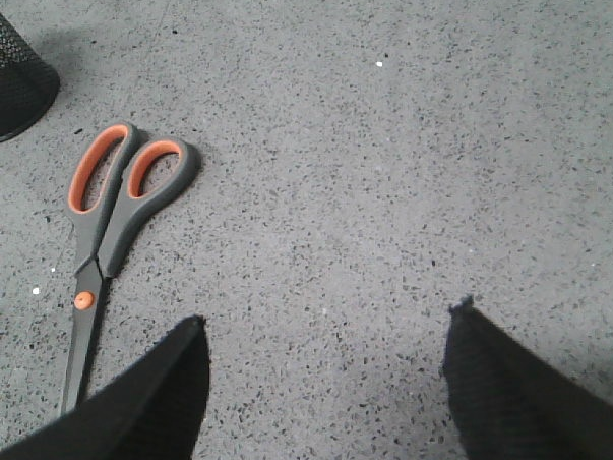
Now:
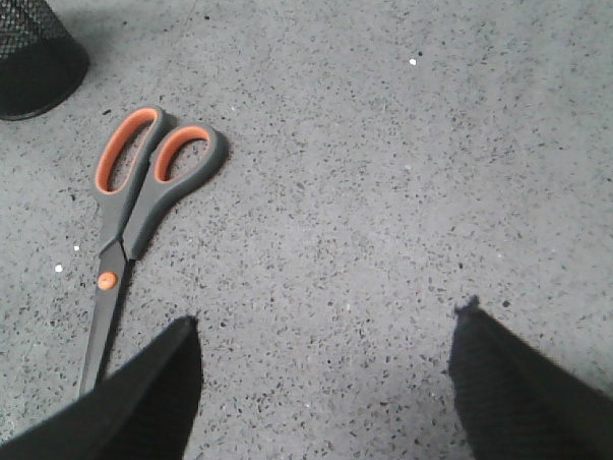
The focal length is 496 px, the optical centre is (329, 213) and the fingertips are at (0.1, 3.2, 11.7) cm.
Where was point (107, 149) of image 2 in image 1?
[79, 168]
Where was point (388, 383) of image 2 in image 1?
[367, 384]
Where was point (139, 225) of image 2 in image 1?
[113, 242]
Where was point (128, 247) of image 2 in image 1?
[104, 265]
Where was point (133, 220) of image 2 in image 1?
[108, 237]
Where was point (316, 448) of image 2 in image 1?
[298, 454]
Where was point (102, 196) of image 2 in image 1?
[76, 216]
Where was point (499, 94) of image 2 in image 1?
[465, 90]
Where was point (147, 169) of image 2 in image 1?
[120, 186]
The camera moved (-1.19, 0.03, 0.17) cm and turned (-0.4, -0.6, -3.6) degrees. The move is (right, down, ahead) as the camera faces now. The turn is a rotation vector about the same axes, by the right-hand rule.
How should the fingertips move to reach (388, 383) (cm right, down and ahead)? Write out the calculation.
Same point in image 1: (367, 384)
Lens distortion: small
Corrected for the turn = (367, 384) rotated by (0.4, 0.6, 3.6) degrees = (361, 382)
Shift in x = 361 - 388 = -27 px
Pixels from centre = 361 - 329 = 32 px
Depth = (focal length * move right - pixels from centre * move ahead) / shift = (496 * (-1.19) - 32 * 0.17) / (-27) = (-590.24 - 5.44) / (-27) = -595.68 / (-27) = 22.1 cm
Right of the camera = (x - centre x) * depth / focal length = (388 - 329) * 22.1 / 496 = 2.6 cm
Down from the camera = (y - centre y) * depth / focal length = (383 - 213) * 22.1 / 496 = 7.6 cm
From the fingertips = (right, down, depth) - fingertips = (2.6, 7.6, 22.1) - (0.1, 3.2, 11.7) = (2.5, 4.4, 10.4) cm
Between the fingers? no
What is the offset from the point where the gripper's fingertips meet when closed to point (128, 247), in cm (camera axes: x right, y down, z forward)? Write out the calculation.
Same point in image 1: (104, 265)
Lens distortion: small
Corrected for the turn = (104, 265) rotated by (0.4, 0.6, 3.6) degrees = (108, 247)
Shift in x = 108 - 128 = -20 px
Pixels from centre = 108 - 329 = -221 px
Depth = (focal length * move right - pixels from centre * move ahead) / shift = (496 * (-1.19) - (-221) * 0.17) / (-20) = (-590.24 - (-37.57)) / (-20) = -552.67 / (-20) = 27.6 cm
Right of the camera = (x - centre x) * depth / focal length = (128 - 329) * 27.6 / 496 = -11.2 cm
Down from the camera = (y - centre y) * depth / focal length = (247 - 213) * 27.6 / 496 = 1.9 cm
From the fingertips = (right, down, depth) - fingertips = (-11.2, 1.9, 27.6) - (0.1, 3.2, 11.7) = (-11.3, -1.3, 15.9) cm
Between the fingers? no
